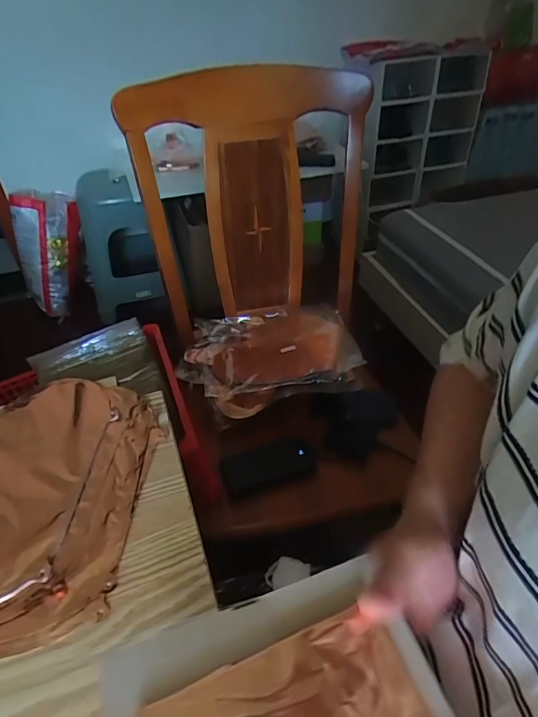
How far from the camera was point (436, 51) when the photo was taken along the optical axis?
2.294 metres

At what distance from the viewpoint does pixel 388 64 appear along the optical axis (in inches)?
85.84

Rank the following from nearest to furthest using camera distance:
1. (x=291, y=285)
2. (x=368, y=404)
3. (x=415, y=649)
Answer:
(x=415, y=649) → (x=368, y=404) → (x=291, y=285)

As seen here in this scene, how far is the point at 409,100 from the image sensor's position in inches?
89.63

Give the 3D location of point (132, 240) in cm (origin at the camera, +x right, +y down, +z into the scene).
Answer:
(-62.9, -54.1, 207.4)

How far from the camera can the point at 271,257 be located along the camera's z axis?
1.064 meters

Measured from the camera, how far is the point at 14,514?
359 millimetres

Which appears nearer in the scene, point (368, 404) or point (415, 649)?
point (415, 649)

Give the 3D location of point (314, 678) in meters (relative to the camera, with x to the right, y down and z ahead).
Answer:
(0.023, 0.165, 0.232)

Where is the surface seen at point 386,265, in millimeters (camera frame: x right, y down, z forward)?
(466, -369, 1788)

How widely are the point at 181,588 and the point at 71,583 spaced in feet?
0.259

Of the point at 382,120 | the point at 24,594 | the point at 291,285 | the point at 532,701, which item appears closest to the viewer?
the point at 532,701

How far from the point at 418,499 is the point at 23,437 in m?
0.353

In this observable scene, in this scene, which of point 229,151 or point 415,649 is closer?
point 415,649

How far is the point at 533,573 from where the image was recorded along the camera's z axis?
21.8cm

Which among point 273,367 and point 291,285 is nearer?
point 273,367

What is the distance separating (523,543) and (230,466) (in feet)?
1.951

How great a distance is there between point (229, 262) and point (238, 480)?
47.6cm

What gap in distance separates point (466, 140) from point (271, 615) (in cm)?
275.2

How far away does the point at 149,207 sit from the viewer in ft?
2.620

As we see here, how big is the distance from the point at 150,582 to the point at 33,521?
0.362 feet

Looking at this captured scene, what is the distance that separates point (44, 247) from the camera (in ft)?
6.223

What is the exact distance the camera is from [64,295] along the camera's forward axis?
196.5 cm
